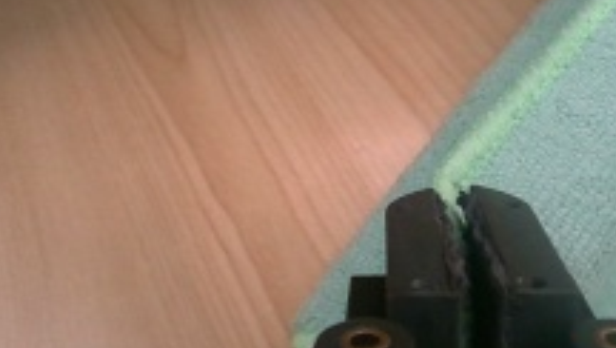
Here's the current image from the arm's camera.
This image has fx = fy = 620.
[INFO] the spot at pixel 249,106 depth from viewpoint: 211 millimetres.
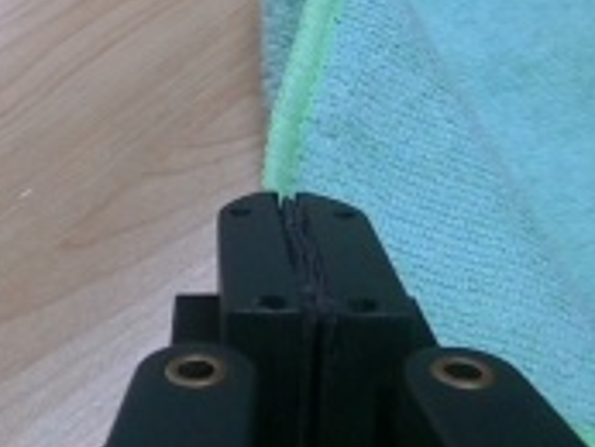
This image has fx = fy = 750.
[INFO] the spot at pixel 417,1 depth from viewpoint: 215 millimetres.
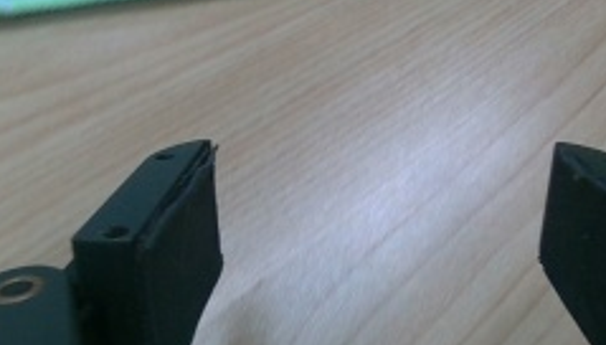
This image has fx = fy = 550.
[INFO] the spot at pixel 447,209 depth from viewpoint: 145 millimetres.
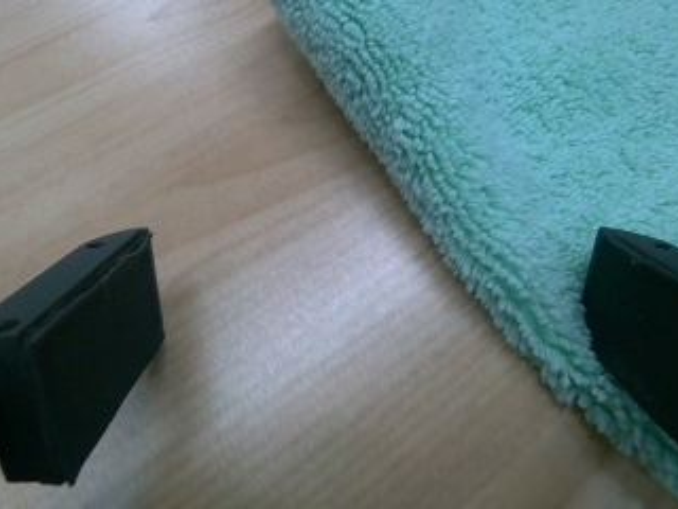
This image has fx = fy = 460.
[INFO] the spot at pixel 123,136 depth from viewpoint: 119 millimetres.
